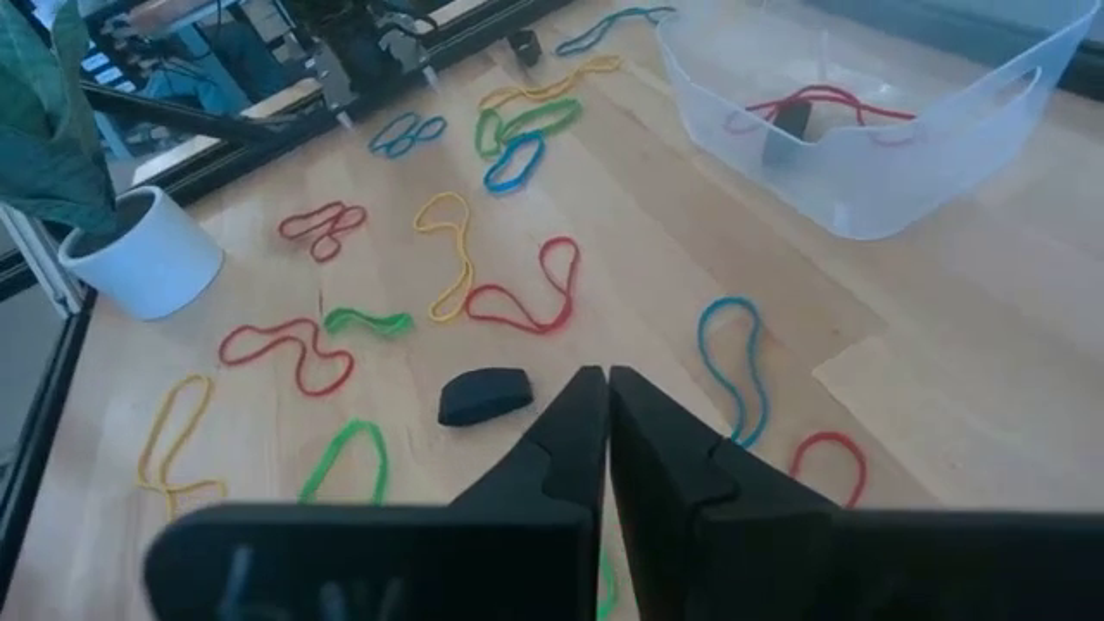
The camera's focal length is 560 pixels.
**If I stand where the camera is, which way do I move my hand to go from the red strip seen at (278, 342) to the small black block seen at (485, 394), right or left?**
right

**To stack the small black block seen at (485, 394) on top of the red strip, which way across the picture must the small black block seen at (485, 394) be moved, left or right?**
left

